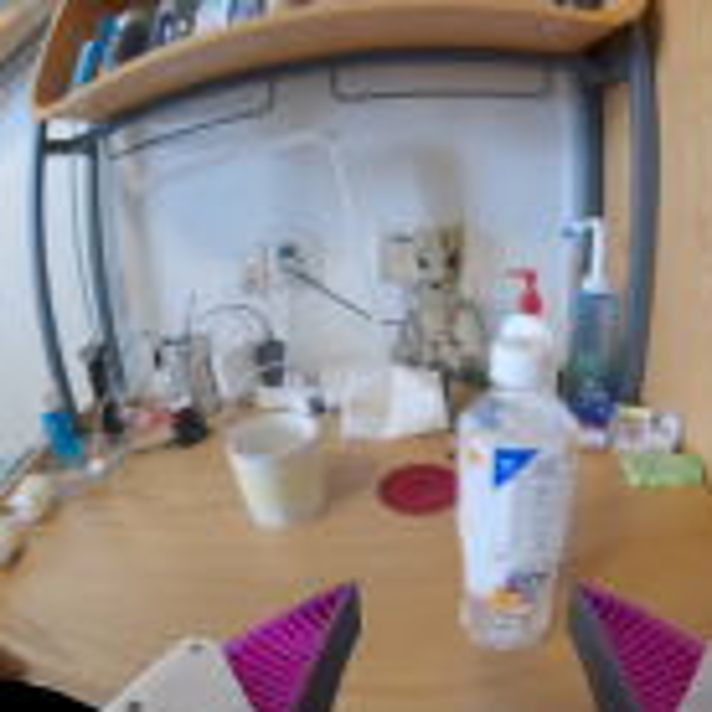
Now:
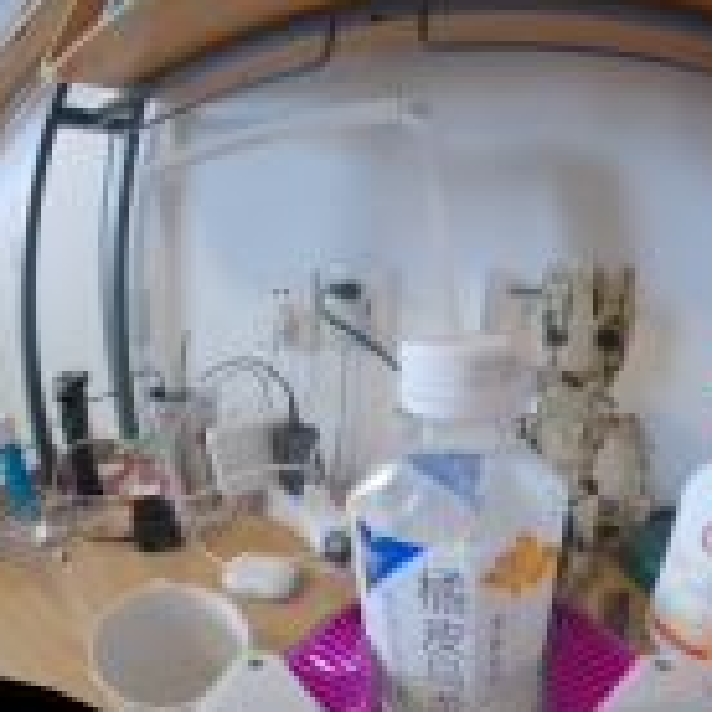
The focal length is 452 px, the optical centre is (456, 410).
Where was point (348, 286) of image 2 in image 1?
[287, 248]
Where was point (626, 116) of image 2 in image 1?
[461, 115]
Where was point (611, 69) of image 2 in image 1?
[452, 82]
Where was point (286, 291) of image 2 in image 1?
[243, 257]
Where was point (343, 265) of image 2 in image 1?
[283, 235]
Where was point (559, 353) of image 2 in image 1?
[427, 272]
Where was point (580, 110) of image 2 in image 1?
[430, 115]
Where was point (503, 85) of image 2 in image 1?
[378, 102]
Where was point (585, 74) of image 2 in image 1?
[434, 89]
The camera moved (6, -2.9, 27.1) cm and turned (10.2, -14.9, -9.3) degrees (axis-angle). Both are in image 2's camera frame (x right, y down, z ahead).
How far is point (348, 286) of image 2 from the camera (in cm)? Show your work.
Match in image 1: (287, 248)
Lens distortion: too large to triangulate
Depth ≈ 44.6 cm
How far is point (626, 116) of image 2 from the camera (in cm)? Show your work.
Match in image 1: (461, 115)
Lens distortion: too large to triangulate
Depth ≈ 36.2 cm
